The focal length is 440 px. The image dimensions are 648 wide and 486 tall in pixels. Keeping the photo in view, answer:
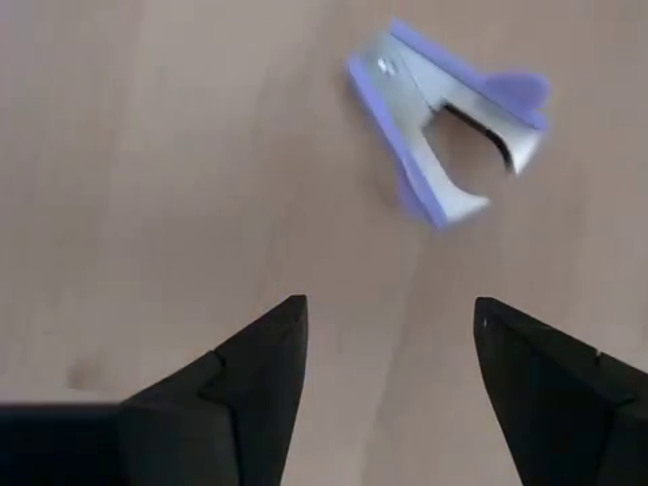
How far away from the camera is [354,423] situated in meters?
0.145

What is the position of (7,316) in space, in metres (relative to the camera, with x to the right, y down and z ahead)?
(-0.088, 0.021, 0.128)

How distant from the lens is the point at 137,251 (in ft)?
0.424

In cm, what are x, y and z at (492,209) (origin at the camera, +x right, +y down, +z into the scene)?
(5.5, -1.1, 14.0)

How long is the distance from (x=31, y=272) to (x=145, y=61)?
0.066 m

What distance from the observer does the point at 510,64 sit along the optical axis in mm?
134

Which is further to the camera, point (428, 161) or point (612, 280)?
point (612, 280)

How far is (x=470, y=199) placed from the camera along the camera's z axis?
0.118 meters

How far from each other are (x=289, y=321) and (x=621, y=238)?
0.128m

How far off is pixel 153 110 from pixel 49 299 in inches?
2.39

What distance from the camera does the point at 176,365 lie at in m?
0.135

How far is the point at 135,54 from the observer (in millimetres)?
122

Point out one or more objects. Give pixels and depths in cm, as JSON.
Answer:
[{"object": "purple staple remover", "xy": [407, 100], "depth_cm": 11.6}]

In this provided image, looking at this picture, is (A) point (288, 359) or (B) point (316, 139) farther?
(B) point (316, 139)

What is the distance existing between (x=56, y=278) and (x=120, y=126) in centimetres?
4.6

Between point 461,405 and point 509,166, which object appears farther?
point 461,405

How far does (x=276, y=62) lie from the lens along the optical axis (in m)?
0.126

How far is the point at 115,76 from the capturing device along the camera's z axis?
0.401ft
